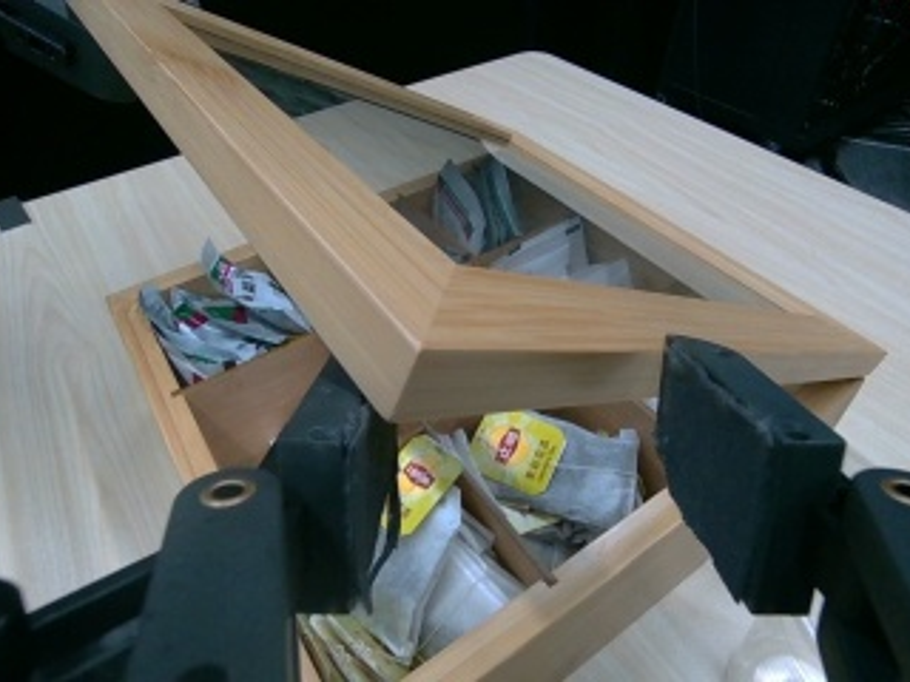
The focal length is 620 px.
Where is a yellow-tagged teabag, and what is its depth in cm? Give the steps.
Position in the image: (518, 444)
Edges: (476, 432), (555, 464)
Size in the image = √((555 - 476)² + (464 - 432)²) = 85 px
Physical size ≈ 3.1 cm
Depth = focal length × physical size / size in the image = 620 × 3.1 / 85 = 22.6 cm
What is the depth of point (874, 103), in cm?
171.5
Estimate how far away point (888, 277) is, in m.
0.396
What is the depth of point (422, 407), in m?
0.079
